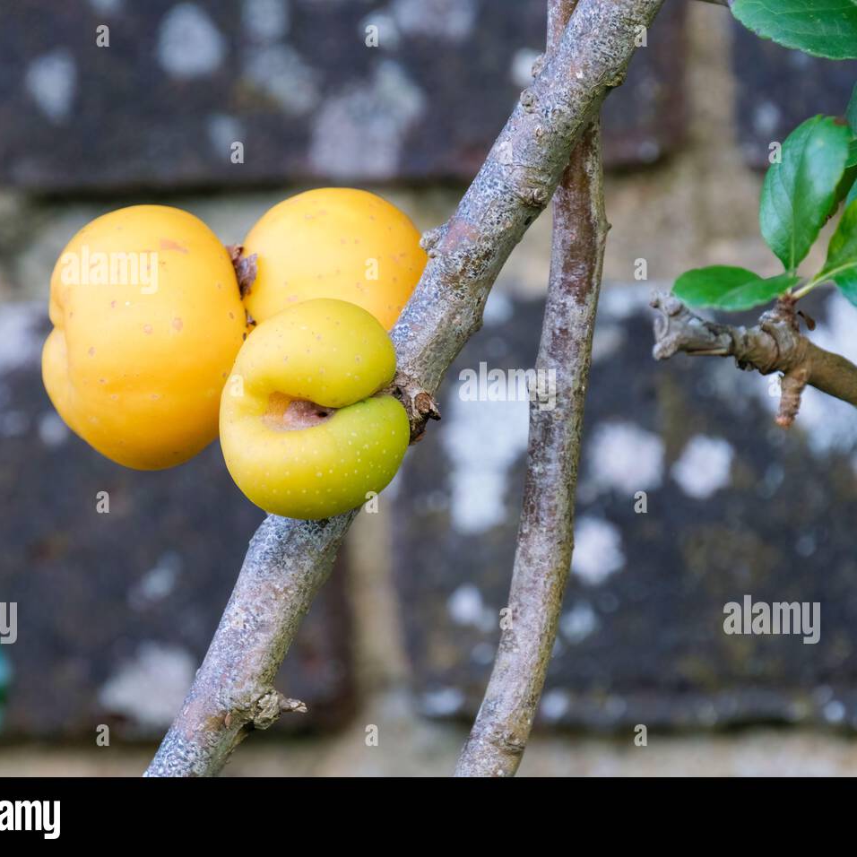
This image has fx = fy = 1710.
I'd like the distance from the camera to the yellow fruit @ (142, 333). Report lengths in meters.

Roughly 0.316 meters

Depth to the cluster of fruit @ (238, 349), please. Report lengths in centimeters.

Roughly 32.6 centimeters

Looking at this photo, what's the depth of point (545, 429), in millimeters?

Roughly 338 millimeters

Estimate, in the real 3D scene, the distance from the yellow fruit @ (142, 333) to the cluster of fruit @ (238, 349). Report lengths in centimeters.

Roughly 1.9 centimeters

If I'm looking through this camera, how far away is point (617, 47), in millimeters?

Roughly 306 millimeters

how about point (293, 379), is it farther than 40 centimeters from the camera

Nope

